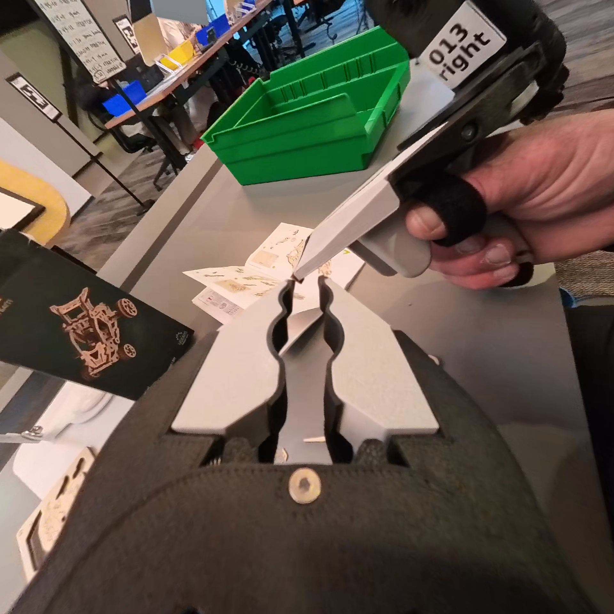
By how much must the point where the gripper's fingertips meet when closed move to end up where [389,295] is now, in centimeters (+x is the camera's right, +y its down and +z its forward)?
(7.9, 0.4, 9.7)

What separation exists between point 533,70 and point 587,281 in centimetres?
103.9

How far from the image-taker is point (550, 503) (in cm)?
13.9

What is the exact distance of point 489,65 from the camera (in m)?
0.146

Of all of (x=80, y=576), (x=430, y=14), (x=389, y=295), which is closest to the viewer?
(x=80, y=576)

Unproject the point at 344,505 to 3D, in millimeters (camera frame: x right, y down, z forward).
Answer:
(7, 36, 47)

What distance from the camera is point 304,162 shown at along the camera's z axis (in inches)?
16.02

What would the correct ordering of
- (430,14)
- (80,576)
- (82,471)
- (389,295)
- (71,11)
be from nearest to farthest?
1. (80,576)
2. (430,14)
3. (389,295)
4. (82,471)
5. (71,11)

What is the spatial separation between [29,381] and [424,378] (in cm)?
61.2

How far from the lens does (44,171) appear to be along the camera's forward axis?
3.405 metres

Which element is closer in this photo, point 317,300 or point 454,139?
point 454,139

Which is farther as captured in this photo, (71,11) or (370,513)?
(71,11)

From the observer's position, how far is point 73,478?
0.268 metres

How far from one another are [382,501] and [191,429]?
45 millimetres

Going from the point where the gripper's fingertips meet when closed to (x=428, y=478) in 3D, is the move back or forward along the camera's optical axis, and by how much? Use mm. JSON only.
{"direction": "back", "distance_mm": 101}

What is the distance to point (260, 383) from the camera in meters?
0.074

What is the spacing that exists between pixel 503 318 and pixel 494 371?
0.044 meters

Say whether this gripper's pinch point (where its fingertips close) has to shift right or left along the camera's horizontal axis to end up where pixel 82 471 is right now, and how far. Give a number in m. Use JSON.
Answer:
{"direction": "left", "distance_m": 0.235}

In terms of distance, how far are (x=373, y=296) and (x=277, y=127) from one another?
0.952 feet

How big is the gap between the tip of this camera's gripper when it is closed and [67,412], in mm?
385

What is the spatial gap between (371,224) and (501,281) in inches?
4.11

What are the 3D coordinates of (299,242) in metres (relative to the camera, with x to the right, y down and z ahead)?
(-0.010, -0.085, 0.343)

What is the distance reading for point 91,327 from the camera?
0.244 metres

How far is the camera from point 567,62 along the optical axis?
1.412m

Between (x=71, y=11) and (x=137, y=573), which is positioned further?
(x=71, y=11)

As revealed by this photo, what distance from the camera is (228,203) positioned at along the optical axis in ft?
1.639

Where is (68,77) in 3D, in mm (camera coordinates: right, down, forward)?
(-3739, -3599, 4035)
